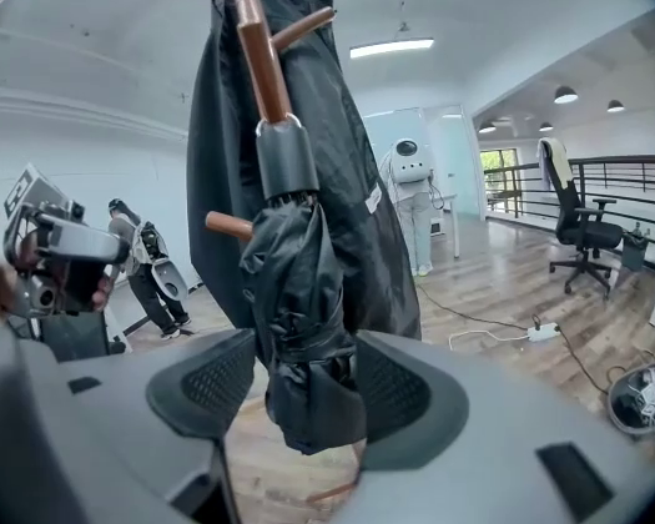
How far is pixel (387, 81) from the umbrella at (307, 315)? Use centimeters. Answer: 462.3 centimeters
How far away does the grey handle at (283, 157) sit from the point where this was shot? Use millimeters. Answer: 100 millimeters
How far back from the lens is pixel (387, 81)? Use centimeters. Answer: 274.1 centimeters
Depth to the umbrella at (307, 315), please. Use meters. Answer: 0.110 meters
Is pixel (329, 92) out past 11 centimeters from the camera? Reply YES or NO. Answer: YES
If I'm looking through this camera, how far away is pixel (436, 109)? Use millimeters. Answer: 2805 millimeters
